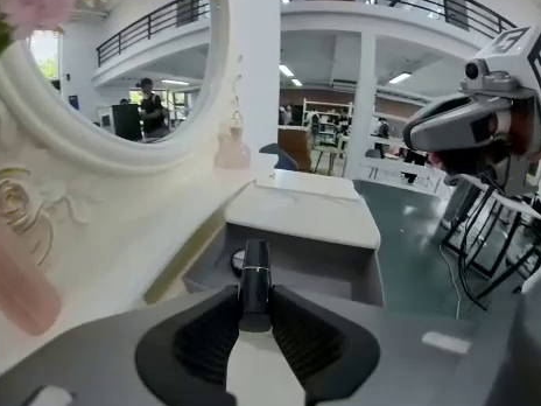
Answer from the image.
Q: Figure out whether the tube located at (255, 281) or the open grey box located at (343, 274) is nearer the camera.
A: The tube
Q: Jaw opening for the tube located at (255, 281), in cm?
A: 1.9 cm
